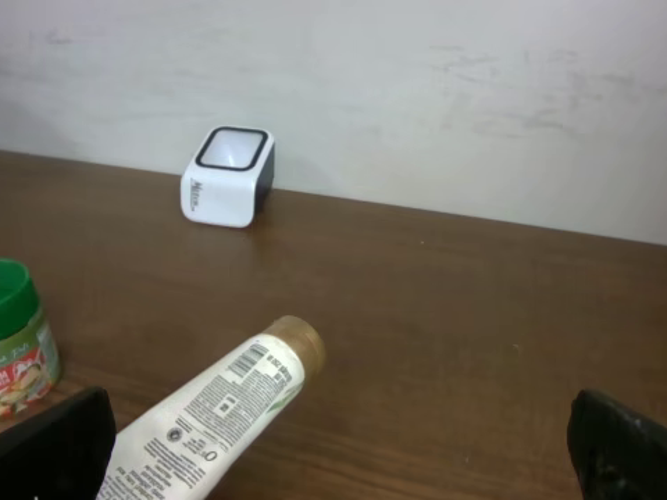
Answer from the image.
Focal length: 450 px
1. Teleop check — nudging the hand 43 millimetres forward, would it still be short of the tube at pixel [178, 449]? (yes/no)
yes
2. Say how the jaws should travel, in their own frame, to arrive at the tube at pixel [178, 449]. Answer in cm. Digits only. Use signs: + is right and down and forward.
-8.4, 12.4, 9.9
